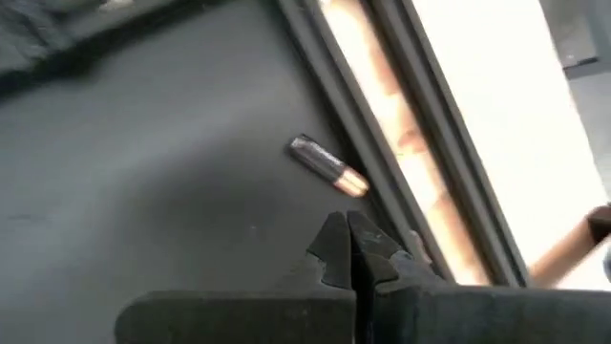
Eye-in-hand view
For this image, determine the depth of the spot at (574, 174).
That's 23 centimetres.
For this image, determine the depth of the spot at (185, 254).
That's 17 centimetres.
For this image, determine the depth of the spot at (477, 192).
That's 20 centimetres.
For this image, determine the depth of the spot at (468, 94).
That's 20 centimetres.
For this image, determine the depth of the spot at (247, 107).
That's 17 centimetres.
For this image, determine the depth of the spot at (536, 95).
That's 22 centimetres.
